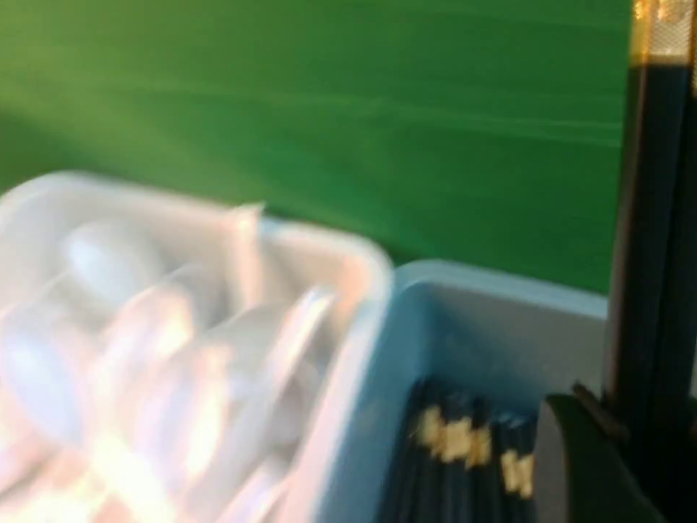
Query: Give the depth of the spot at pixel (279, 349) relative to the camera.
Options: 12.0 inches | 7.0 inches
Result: 12.0 inches
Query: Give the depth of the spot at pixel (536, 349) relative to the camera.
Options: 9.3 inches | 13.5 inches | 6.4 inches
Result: 13.5 inches
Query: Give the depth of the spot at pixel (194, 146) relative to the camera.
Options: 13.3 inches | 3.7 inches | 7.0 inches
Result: 13.3 inches
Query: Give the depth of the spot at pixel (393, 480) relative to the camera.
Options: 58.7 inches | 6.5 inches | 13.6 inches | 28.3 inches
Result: 13.6 inches
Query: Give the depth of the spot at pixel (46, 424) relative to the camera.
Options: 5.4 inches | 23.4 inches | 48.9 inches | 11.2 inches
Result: 11.2 inches
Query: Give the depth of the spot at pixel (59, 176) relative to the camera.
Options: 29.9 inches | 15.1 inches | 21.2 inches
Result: 15.1 inches
